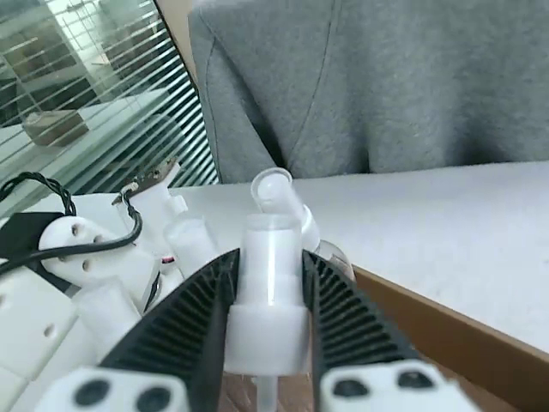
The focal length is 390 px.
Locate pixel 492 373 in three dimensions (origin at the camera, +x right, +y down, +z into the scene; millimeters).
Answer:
(111, 89, 206)

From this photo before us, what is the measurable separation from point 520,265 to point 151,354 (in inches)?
10.80

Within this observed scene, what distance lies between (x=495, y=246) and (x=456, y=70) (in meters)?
0.145

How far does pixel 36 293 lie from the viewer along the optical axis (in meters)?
0.135

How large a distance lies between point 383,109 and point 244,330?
28.7 cm

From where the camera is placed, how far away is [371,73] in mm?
330

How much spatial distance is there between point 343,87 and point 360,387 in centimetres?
31.4

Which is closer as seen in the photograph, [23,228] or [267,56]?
[23,228]

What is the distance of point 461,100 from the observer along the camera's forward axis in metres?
0.341

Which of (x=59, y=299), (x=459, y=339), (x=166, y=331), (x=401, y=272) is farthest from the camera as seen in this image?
(x=401, y=272)

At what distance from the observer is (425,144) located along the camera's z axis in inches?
14.89

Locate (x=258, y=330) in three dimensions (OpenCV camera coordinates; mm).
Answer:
(-7, 37, 116)

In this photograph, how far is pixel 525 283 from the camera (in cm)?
26.3

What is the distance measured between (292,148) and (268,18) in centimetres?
13.9

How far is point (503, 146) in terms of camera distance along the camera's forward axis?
1.182 feet

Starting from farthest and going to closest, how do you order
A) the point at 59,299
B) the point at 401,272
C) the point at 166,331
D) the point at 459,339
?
the point at 401,272
the point at 459,339
the point at 59,299
the point at 166,331

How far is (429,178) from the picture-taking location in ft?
1.255

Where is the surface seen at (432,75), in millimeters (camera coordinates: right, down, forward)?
(125, -108, 323)

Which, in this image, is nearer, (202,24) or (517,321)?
(517,321)

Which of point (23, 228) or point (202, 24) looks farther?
point (202, 24)

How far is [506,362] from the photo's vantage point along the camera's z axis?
19.3 centimetres

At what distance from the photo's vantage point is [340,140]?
0.403 meters

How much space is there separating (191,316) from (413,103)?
0.305m
